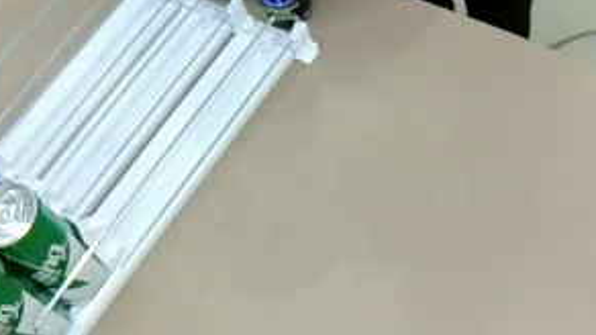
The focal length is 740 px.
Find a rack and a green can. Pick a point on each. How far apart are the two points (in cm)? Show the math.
Rack: at (115, 101), depth ≈ 71.9 cm
Green can: at (19, 227), depth ≈ 51.3 cm
Offset across the image ≈ 11.6 cm
Depth offset = 71.9 - 51.3 = 20.6 cm
Total distance = √(offset across the image² + depth offset²) = √(11.6² + 20.6²) = 23.6 cm
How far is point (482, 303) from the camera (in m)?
0.538
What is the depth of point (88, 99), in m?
0.731
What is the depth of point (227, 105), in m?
0.678
